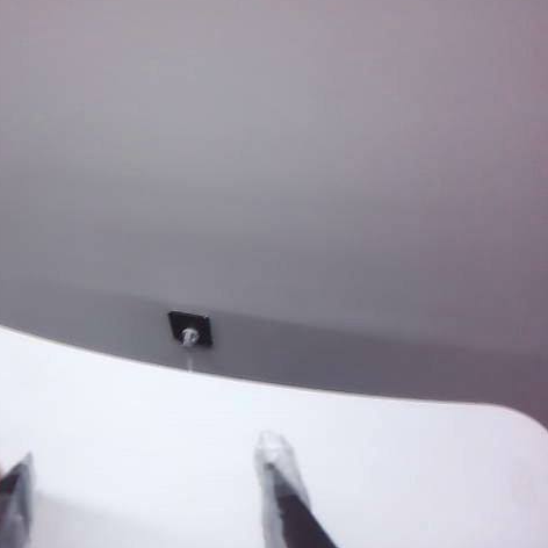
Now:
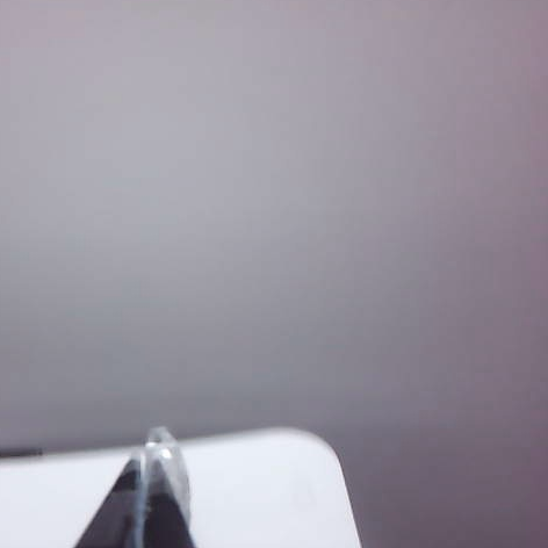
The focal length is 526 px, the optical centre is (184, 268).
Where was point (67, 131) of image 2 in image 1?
[296, 13]
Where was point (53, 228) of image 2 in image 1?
[260, 121]
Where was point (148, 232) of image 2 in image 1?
[366, 137]
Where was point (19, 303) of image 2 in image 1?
[211, 191]
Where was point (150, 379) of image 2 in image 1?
[332, 279]
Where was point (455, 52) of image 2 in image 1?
out of view
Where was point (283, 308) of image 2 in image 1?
[507, 236]
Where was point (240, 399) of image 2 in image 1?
[425, 314]
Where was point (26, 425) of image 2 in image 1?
[202, 296]
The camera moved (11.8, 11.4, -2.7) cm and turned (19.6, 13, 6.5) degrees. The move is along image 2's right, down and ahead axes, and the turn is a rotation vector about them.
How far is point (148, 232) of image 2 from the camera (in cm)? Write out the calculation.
Match in image 1: (366, 137)
Lens distortion: small
Corrected for the turn = (366, 137) rotated by (-19.6, -13, -6.5) degrees = (231, 310)
Parallax in x = 231 - 148 = 83 px
Pixels from centre = 231 - 184 = 47 px
Depth = (focal length × move right - pixels from centre × move ahead) / parallax = (526 × 11.8 - 47 × (-2.7)) / 83 = (6206.8 - (-126.9)) / 83 = 6333.7 / 83 = 76.3 cm
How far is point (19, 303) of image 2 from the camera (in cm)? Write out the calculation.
Match in image 1: (211, 191)
Lens distortion: small
Corrected for the turn = (211, 191) rotated by (-19.6, -13, -6.5) degrees = (91, 378)
Parallax in y = 378 - 303 = 75 px
Pixels from centre = 378 - 268 = 110 px
Depth = (focal length × move down - pixels from centre × move ahead) / parallax = (526 × 11.4 - 110 × (-2.7)) / 75 = (5996.4 - (-297)) / 75 = 6293.4 / 75 = 83.9 cm
